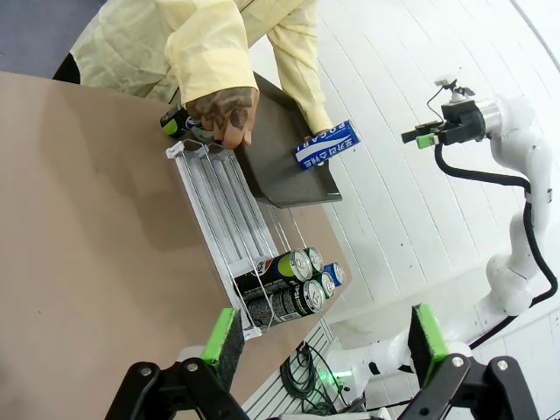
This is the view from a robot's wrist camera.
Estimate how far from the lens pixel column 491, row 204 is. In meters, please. ~1.584 meters.
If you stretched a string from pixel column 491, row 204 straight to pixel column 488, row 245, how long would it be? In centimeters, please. ~24.4 centimeters.
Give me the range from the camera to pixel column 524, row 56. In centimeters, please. ~138.2 centimeters.
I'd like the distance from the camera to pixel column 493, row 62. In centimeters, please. ~149.2 centimeters.
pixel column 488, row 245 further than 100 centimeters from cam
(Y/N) Y.
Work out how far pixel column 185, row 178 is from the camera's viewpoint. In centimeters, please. ~56.8 centimeters.
